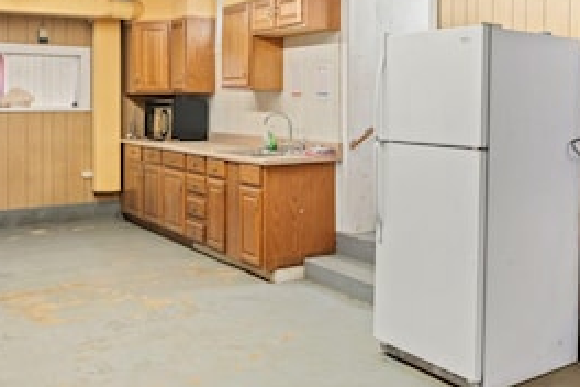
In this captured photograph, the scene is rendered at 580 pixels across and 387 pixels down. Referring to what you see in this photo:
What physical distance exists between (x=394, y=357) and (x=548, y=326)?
2.72 ft

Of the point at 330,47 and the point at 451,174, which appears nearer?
the point at 451,174

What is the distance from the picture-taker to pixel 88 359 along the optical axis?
410 centimetres

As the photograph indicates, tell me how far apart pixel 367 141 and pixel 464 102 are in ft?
7.67

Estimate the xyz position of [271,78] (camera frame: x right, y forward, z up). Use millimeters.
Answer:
(-152, 6502, 1035)

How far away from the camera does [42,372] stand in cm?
396

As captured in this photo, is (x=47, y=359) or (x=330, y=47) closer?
(x=47, y=359)

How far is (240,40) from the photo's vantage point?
21.3ft

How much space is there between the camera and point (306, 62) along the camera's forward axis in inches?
241

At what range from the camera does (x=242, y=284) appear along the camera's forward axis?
545 centimetres

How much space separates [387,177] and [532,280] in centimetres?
90

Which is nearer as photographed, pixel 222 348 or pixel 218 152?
pixel 222 348

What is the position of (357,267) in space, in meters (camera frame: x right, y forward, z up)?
(0.50, 5.26, -0.51)

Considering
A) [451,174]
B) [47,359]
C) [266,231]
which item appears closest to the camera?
[451,174]

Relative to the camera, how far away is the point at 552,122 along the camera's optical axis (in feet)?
10.9

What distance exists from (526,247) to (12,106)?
20.3 feet

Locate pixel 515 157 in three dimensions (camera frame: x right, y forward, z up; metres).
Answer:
(1.04, 3.23, 0.16)

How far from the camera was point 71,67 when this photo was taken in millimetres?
8236

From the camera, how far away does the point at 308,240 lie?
5.64 m

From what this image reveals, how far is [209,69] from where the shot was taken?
7.57 meters

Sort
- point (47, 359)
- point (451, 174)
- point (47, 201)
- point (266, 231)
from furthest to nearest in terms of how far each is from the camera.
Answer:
point (47, 201)
point (266, 231)
point (47, 359)
point (451, 174)

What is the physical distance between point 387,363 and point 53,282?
113 inches

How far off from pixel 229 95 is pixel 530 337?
15.6ft
